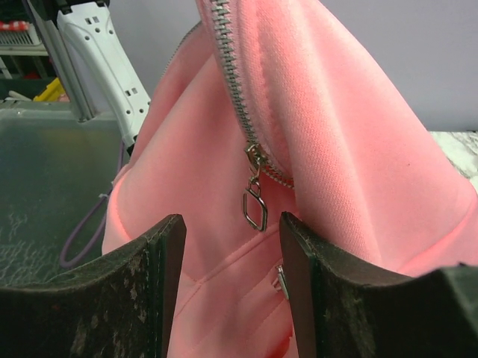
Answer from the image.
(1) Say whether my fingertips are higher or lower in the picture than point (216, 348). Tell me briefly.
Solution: In the picture, the fingertips appear higher than point (216, 348).
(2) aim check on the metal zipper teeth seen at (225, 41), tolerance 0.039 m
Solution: no
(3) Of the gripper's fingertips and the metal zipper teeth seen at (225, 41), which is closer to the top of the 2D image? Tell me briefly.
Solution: The metal zipper teeth seen at (225, 41) is nearer the top of the 2D image than the gripper's fingertips.
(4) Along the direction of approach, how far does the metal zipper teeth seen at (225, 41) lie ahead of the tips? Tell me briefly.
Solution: 0.013 m.
